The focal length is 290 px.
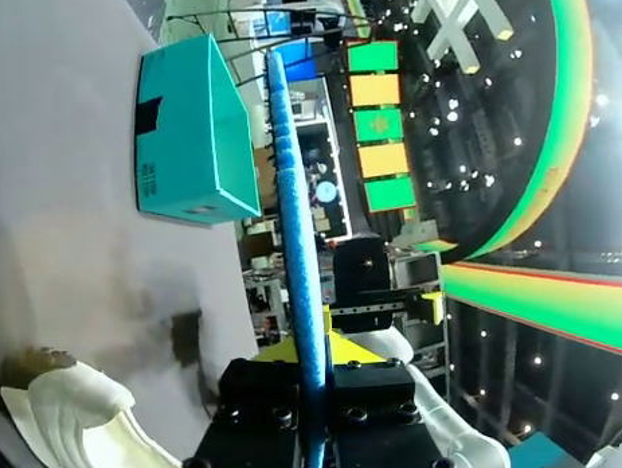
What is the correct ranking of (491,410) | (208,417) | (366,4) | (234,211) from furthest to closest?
(366,4), (491,410), (234,211), (208,417)

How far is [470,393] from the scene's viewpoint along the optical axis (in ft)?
17.411

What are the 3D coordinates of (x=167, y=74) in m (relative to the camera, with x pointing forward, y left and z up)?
(0.383, 0.249, 0.266)

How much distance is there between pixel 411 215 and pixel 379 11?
5506 mm

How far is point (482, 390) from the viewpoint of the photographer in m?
4.894

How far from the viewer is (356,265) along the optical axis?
32.6 cm

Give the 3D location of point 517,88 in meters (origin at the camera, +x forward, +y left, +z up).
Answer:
(3.317, -3.380, 2.430)

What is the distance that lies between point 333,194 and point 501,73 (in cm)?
422.1

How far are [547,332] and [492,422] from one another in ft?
9.270

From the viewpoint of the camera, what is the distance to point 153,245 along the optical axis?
422 mm

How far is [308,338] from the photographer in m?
0.077

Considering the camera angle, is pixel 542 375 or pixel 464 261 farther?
pixel 464 261

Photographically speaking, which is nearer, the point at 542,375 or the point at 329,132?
the point at 542,375

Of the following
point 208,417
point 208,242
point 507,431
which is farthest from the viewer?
point 507,431

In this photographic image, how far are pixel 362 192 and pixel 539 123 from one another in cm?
400.3

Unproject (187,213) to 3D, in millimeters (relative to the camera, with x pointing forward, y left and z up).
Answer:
(496, 231, 38)

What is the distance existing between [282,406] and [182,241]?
0.532 meters

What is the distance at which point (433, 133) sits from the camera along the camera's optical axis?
19.582ft

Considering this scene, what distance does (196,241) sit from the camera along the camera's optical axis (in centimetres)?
62.0

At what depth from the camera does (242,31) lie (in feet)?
12.776

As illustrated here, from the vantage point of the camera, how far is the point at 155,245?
1.393 feet

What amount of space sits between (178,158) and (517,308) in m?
5.431

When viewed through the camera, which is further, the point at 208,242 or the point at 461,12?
the point at 461,12
